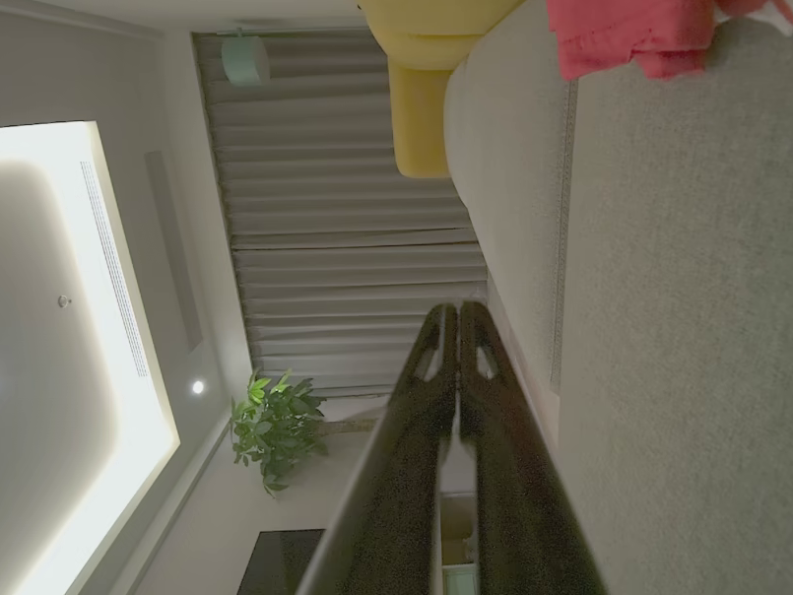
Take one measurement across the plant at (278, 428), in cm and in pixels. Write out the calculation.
True size ≈ 71.1 cm
Opposite edges: (274, 384), (284, 488)
Size in pixels = sqrt((284 - 274)^2 + (488 - 384)^2) = 104 px
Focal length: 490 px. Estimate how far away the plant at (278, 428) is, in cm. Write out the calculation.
Depth = focal length * true size / size in pixels = 490 * 71.1 / 104 = 335.0 cm
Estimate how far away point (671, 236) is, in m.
0.211
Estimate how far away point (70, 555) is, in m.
2.366
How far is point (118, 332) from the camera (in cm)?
285.6
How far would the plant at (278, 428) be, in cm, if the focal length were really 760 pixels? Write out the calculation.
Depth = focal length * true size / size in pixels = 760 * 71.1 / 104 = 519.6 cm
